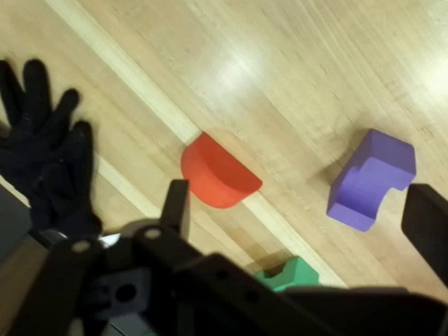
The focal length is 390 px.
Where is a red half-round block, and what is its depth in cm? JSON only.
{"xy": [218, 170], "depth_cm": 36.1}
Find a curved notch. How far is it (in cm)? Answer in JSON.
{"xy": [371, 179], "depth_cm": 31.0}
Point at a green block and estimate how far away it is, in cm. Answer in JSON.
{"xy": [293, 275], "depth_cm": 42.1}
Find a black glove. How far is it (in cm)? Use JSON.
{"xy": [45, 158], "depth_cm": 42.3}
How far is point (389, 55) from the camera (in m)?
0.28
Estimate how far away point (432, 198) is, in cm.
14.1
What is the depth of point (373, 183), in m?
0.32
